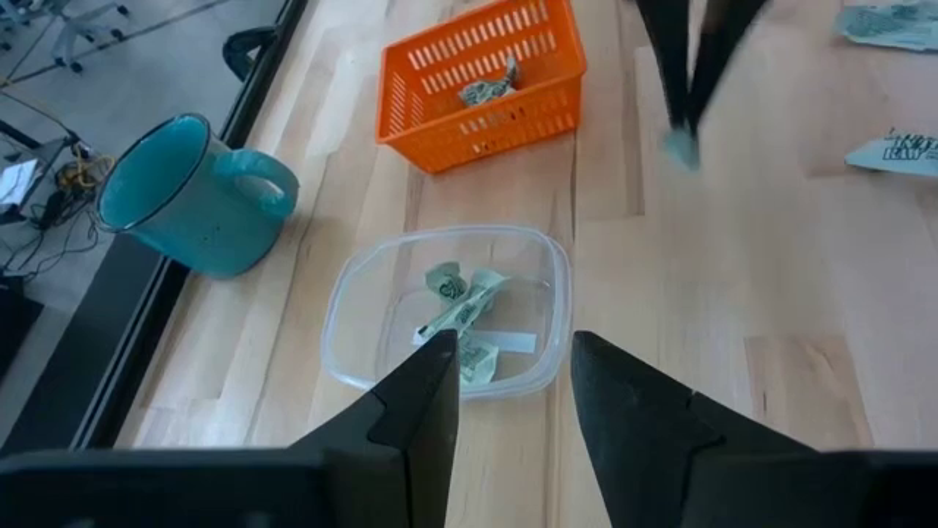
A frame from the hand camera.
Query: Please determine the vector pointing from the gripper's fingertips to the teal cup, with components in cm along the camera axes (x forward, y right, z up).
Result: (23.6, -21.0, 7.2)
